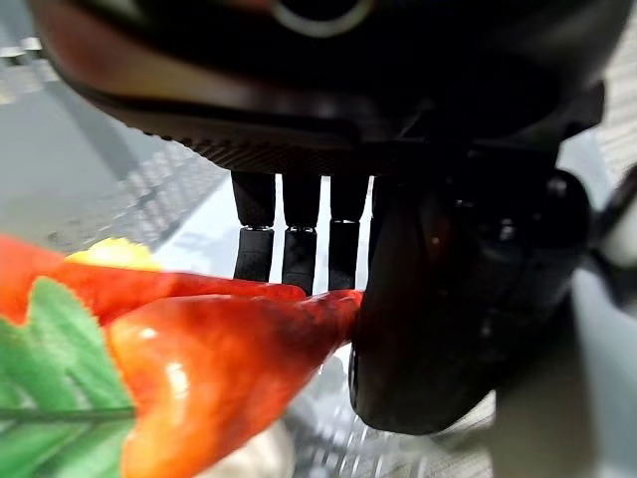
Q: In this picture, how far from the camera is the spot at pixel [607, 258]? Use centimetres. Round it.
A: 6
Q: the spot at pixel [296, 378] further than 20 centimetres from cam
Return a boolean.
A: false
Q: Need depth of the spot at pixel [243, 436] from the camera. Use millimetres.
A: 63
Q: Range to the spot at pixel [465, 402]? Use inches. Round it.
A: 3
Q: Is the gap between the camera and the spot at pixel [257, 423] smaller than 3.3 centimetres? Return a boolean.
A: false
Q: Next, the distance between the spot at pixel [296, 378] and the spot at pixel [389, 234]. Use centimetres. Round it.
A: 4
